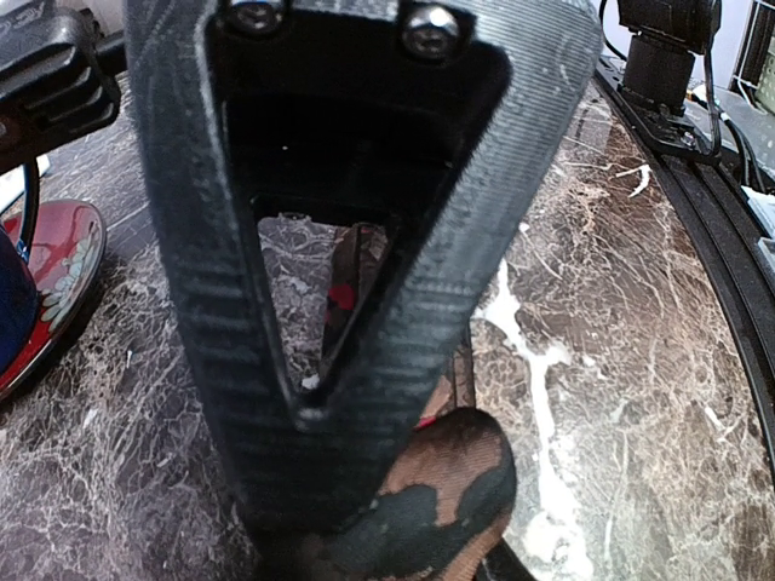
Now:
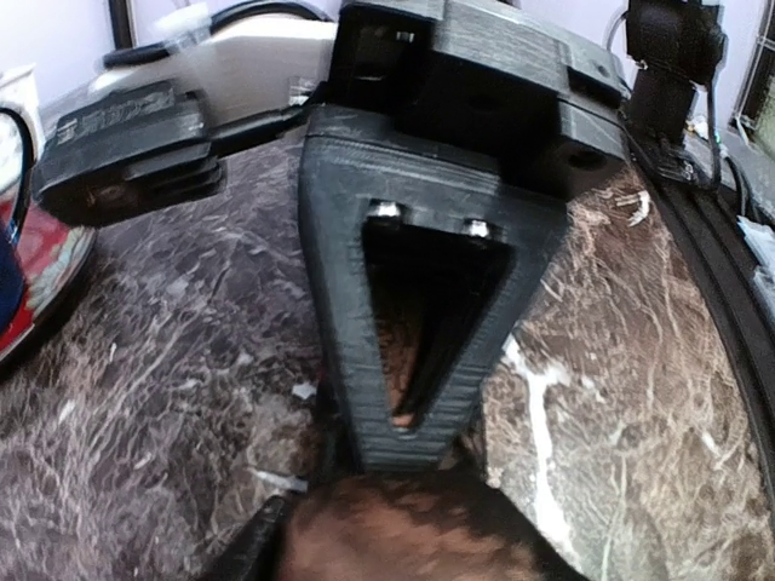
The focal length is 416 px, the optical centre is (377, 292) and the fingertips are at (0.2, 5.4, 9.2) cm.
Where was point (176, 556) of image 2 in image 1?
[201, 547]
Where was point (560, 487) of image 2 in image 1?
[562, 465]
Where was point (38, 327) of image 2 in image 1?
[55, 340]
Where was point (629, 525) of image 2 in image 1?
[631, 501]
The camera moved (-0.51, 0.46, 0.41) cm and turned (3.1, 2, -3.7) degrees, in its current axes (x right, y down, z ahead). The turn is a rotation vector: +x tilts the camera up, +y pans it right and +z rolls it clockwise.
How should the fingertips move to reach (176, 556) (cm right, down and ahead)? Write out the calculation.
In image 1: (201, 547)
Lens distortion: too large to triangulate
Depth by eye ≈ 8.7 cm
Right of the camera ≈ -5.4 cm
Down from the camera ≈ 7.1 cm
From the fingertips = (right, down, depth) - fingertips = (-5.4, 7.1, 8.7) - (0.2, 5.4, 9.2) = (-5.6, 1.7, -0.5) cm
Is that point where the fingertips would close? no
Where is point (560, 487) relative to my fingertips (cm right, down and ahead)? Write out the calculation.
In image 1: (562, 465)
Lens distortion: too large to triangulate
Depth by eye ≈ 10.6 cm
Right of the camera ≈ 5.4 cm
Down from the camera ≈ 5.8 cm
From the fingertips = (right, down, depth) - fingertips = (5.4, 5.8, 10.6) - (0.2, 5.4, 9.2) = (5.2, 0.4, 1.4) cm
Is that point where the fingertips would close? no
